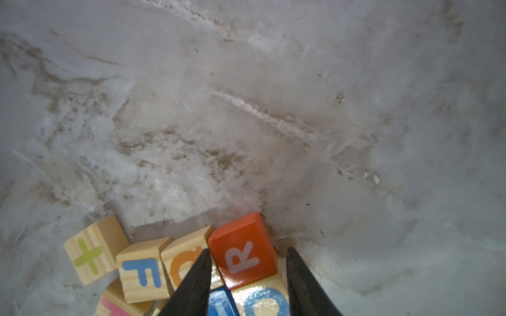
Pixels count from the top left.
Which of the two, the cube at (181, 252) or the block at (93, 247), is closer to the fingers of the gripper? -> cube
